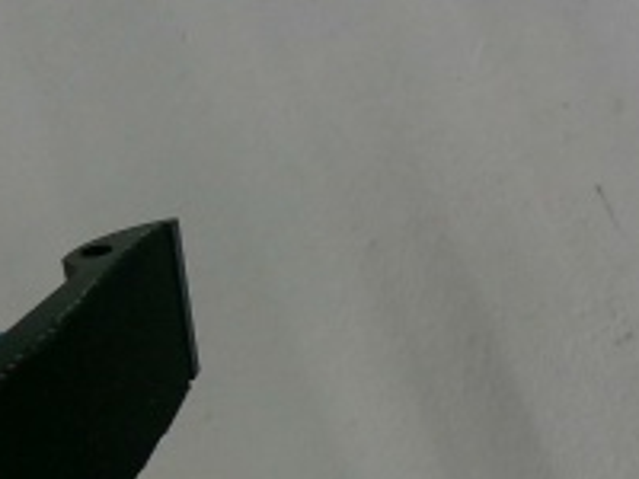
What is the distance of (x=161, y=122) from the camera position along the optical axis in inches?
8.85

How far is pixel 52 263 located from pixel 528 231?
0.143 metres

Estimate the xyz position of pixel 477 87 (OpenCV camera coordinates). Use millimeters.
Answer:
(49, -47, 209)

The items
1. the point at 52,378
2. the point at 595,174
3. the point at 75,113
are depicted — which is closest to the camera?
the point at 52,378

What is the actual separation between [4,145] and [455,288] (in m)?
0.146

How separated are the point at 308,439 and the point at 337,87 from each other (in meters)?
0.105

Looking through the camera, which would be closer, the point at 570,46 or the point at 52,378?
the point at 52,378

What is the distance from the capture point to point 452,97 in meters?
0.210

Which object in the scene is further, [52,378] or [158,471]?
[158,471]

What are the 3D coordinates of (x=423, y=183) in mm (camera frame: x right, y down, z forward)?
(32, -17, 208)

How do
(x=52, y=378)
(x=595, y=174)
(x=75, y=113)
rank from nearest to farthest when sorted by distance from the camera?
(x=52, y=378), (x=595, y=174), (x=75, y=113)

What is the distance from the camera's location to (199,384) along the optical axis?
213 mm

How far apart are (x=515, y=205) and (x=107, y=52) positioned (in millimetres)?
137

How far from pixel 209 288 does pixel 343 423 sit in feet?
0.183

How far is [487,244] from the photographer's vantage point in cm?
20.3

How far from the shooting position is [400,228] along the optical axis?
208mm

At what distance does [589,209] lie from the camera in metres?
0.199

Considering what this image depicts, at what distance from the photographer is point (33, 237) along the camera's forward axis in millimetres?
227

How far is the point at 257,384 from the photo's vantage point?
0.210 meters

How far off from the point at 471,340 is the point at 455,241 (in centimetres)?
2.9

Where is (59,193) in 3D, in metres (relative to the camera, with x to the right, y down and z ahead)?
(-0.078, -0.015, 0.228)

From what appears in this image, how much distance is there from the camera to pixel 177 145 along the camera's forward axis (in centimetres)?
22.3

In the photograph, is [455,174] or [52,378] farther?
[455,174]
